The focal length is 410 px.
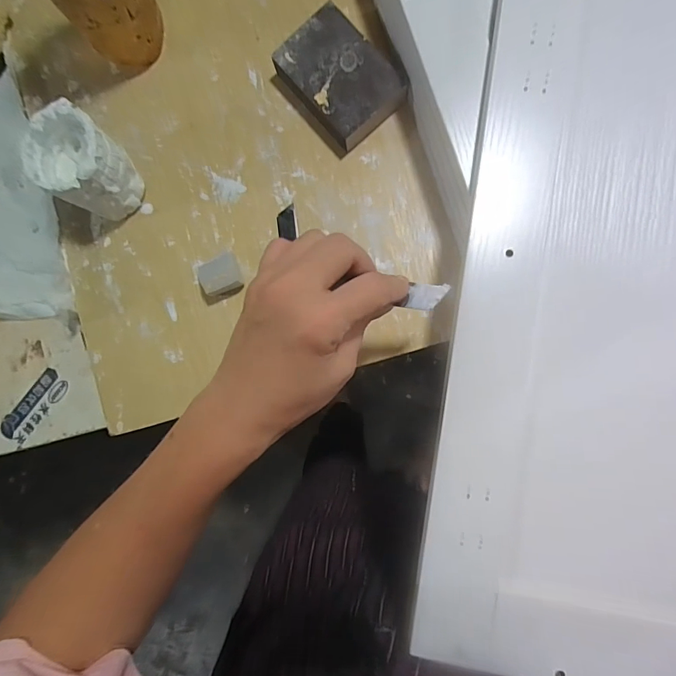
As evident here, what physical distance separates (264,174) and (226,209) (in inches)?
1.82

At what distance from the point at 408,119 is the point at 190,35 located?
8.52 inches

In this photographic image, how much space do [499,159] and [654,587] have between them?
299 mm

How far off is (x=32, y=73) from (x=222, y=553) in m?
1.325

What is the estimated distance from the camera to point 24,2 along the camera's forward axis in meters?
0.397

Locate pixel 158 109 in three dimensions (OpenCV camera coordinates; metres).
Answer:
(-0.165, -0.210, 0.376)

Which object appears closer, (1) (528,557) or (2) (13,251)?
(1) (528,557)

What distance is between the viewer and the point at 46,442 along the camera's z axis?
395 mm

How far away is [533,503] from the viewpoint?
0.880 ft

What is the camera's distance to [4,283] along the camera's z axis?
38.9cm

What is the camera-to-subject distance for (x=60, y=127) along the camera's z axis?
1.077 ft

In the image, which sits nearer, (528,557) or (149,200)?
(528,557)

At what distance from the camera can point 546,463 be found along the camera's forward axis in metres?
0.269

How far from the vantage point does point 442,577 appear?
268mm

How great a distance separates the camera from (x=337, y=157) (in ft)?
1.183

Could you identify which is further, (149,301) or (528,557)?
(149,301)

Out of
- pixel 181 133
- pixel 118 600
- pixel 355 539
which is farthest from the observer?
pixel 355 539

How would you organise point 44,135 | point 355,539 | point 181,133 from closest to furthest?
1. point 44,135
2. point 181,133
3. point 355,539

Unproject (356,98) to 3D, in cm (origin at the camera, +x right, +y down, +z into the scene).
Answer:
(1.6, -19.6, 33.7)

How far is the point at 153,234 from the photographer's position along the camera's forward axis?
0.376 metres

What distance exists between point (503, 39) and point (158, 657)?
5.726 feet

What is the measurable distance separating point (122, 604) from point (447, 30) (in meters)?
0.441

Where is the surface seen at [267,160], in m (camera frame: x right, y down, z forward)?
(-0.063, -0.158, 0.366)
